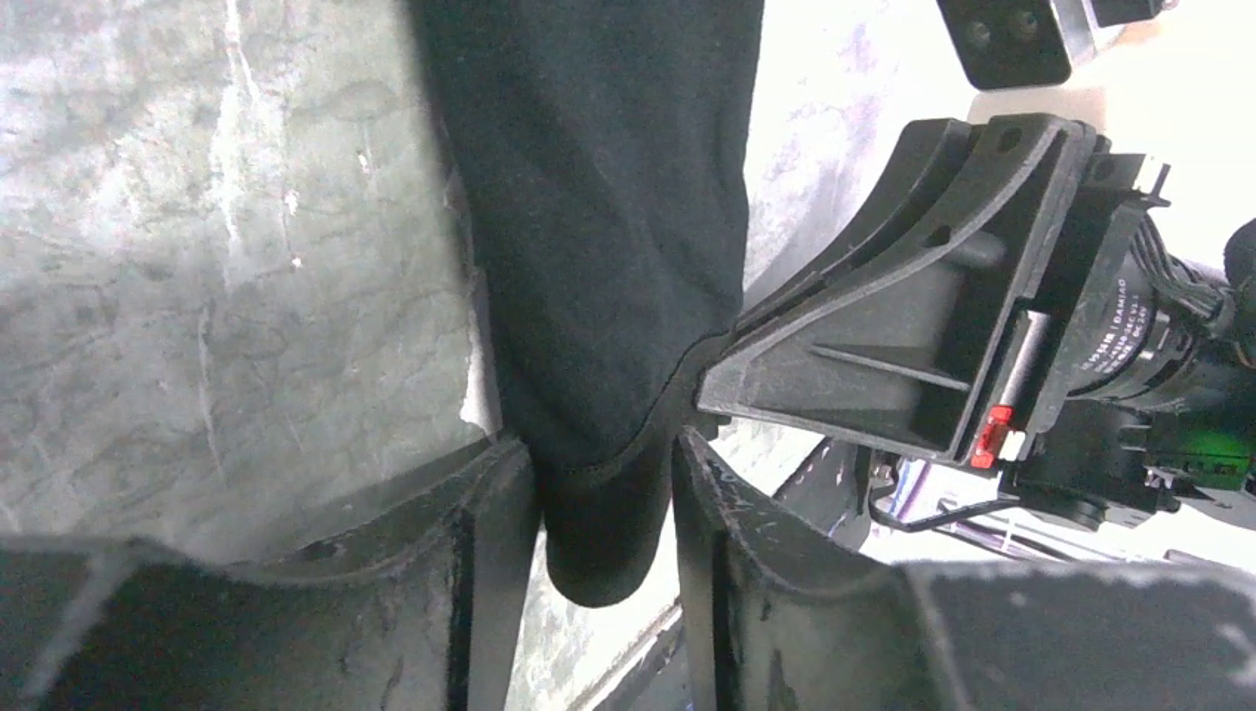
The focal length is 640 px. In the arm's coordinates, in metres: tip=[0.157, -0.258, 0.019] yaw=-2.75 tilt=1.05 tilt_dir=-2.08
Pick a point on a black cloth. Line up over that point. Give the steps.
Black cloth: pixel (594, 89)
Going straight down, the gripper lands at: (599, 434)
Offset right in the picture ≈ -0.003 m
Offset up in the picture ≈ 0.075 m
Picture right, in the arm's axes = (cos(yaw), sin(yaw)) = (cos(-2.75), sin(-2.75)) = (-0.924, -0.382)
Picture up, in the arm's axes = (-sin(yaw), cos(yaw)) = (0.382, -0.924)
Move = offset right × picture right + offset up × picture up = -0.003 × (-0.924, -0.382) + 0.075 × (0.382, -0.924) = (0.031, -0.068) m
Goal = tip + move = (0.157, -0.258) + (0.031, -0.068) = (0.188, -0.326) m
Length of the move = √(0.031² + (-0.068)²) = 0.075 m
Lined up before the move (within 0.02 m)? 0.075 ≥ 0.02, so no
